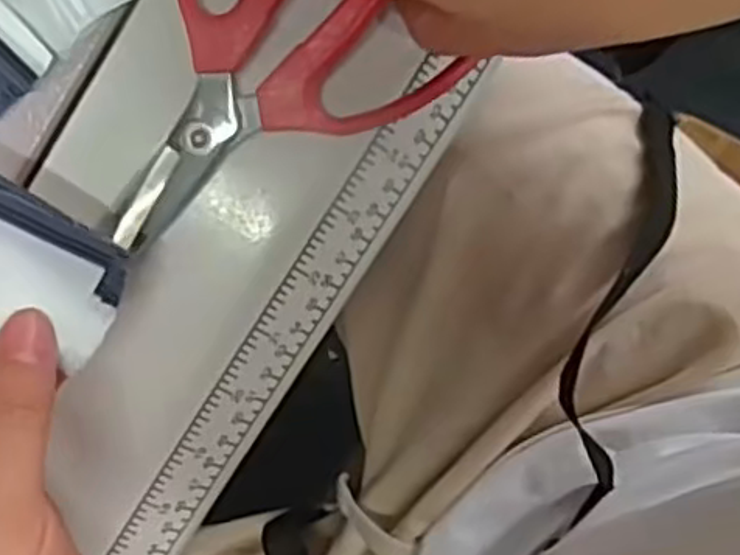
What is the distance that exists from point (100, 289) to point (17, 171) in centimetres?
6.9

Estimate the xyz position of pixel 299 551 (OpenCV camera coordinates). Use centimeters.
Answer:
(-4.0, 14.8, 51.4)

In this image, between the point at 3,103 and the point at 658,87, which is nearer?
the point at 3,103

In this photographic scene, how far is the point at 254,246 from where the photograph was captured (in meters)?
0.33

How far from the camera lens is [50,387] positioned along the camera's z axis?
0.26 metres

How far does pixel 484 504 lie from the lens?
47.2cm

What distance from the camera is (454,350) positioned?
50.2cm

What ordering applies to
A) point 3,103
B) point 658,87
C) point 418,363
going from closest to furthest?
point 3,103 → point 418,363 → point 658,87

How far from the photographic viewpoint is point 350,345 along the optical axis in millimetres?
537

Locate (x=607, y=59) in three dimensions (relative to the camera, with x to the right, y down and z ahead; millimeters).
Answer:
(252, -242, 1103)

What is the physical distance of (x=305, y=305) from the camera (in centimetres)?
33.8

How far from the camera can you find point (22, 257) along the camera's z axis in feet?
0.88

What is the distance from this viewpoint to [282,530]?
528 mm

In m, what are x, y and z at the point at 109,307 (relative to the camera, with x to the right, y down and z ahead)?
(-0.080, 0.009, 0.279)

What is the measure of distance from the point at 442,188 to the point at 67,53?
21.8 centimetres

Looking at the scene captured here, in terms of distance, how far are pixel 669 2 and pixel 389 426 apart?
34.7cm

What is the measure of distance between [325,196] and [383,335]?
0.674 feet

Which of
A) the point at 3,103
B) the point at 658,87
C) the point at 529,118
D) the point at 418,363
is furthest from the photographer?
the point at 658,87

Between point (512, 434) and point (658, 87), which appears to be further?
point (658, 87)

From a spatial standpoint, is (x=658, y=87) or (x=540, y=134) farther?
(x=658, y=87)

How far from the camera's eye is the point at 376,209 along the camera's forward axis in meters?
0.34

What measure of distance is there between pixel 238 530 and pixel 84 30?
1.225ft

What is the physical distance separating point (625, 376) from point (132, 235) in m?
0.26
